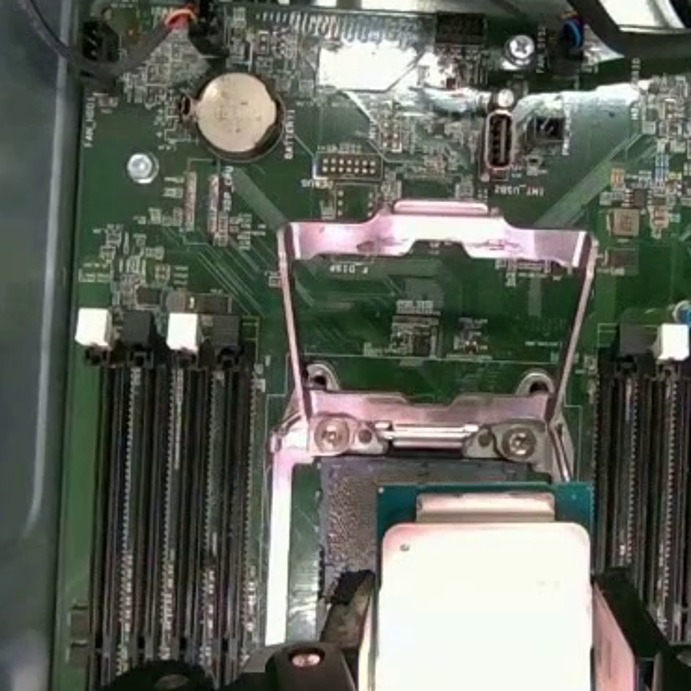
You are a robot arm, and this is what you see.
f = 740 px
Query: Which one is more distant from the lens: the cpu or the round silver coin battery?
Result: the round silver coin battery
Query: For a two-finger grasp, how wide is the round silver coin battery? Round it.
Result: 0.02 m
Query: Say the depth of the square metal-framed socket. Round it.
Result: 0.18 m
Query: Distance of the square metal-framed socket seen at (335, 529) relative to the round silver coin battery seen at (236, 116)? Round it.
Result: 0.10 m
